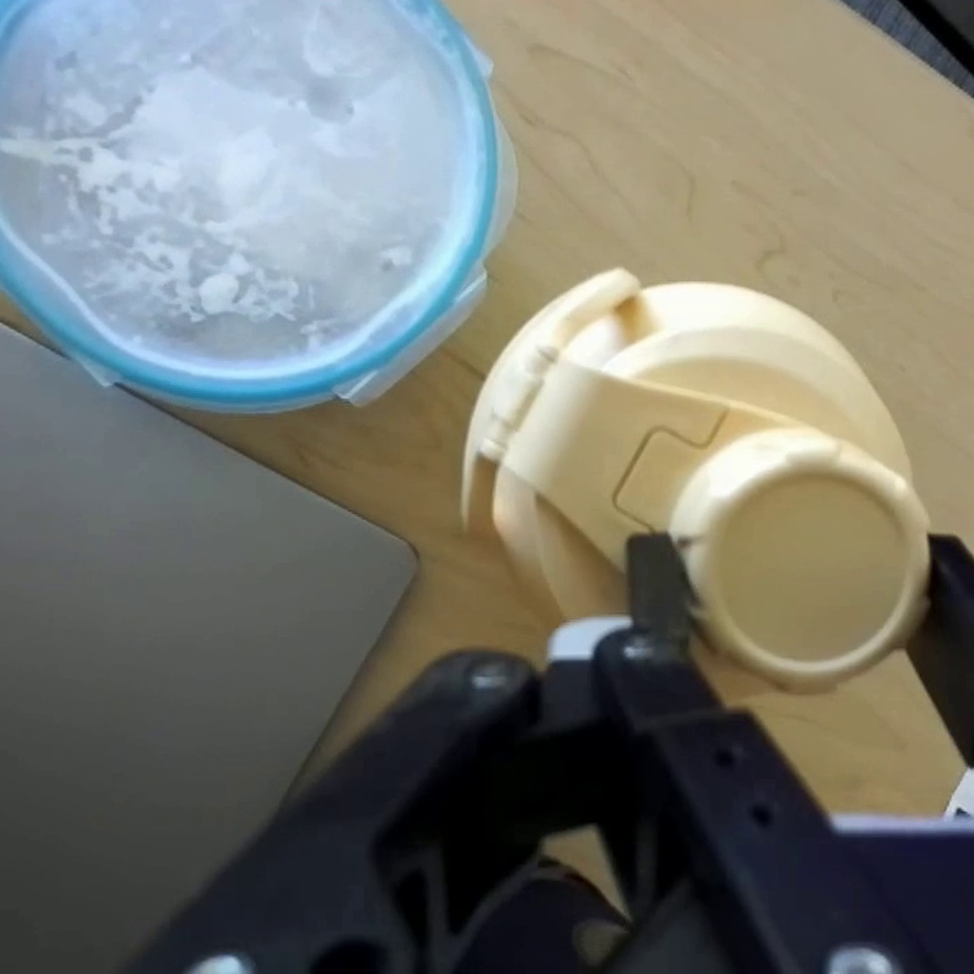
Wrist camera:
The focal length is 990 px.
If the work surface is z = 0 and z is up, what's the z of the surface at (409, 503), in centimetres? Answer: Roughly 0.0 centimeters.
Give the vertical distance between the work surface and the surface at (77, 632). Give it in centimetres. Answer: Roughly 1.6 centimeters.
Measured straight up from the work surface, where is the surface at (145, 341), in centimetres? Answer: Roughly 7.7 centimeters.
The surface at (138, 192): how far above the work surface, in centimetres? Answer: Roughly 7.4 centimeters.
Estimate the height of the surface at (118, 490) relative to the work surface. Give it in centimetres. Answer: Roughly 1.5 centimeters.
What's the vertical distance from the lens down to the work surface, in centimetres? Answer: Roughly 40.6 centimeters.
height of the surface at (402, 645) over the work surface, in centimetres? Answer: Roughly 0.0 centimeters.
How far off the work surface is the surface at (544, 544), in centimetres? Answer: Roughly 22.6 centimeters.
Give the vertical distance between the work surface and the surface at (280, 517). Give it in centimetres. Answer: Roughly 1.5 centimeters.
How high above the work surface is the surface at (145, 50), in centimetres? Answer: Roughly 7.3 centimeters.
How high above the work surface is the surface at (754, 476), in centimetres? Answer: Roughly 26.1 centimeters.
